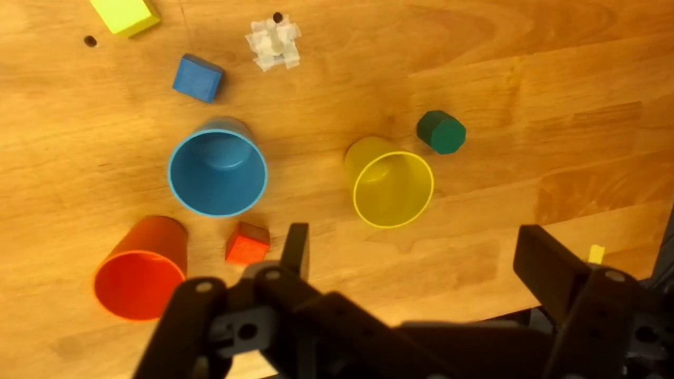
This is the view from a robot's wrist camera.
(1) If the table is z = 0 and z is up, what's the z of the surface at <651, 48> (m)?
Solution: Its height is 0.000 meters.
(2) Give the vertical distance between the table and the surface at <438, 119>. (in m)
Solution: It's 0.029 meters up.
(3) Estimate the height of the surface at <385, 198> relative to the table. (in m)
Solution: Its height is 0.042 meters.
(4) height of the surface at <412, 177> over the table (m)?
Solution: Its height is 0.052 meters.
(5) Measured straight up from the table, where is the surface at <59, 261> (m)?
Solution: Its height is 0.000 meters.
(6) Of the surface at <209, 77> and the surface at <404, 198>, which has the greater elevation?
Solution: It's the surface at <404, 198>.
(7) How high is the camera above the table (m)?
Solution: The camera is at 0.389 meters.
